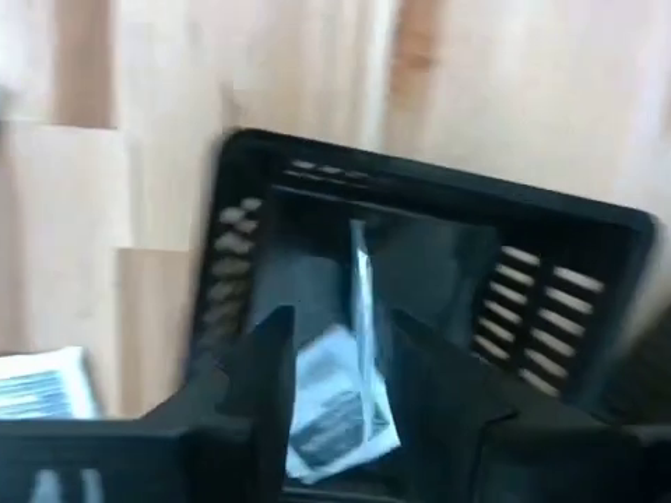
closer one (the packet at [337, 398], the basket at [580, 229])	the basket
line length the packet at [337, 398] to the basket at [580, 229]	10.4 cm
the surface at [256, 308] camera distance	16.4 cm
